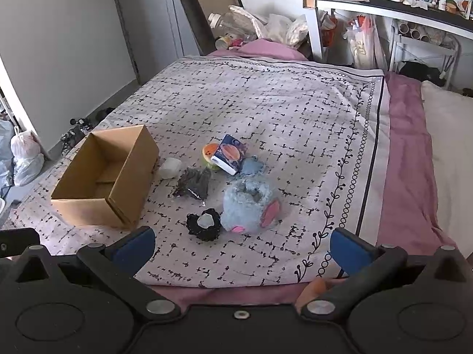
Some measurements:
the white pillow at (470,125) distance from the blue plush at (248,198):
0.645 meters
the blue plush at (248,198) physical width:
0.084 meters
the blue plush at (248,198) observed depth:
0.393 meters
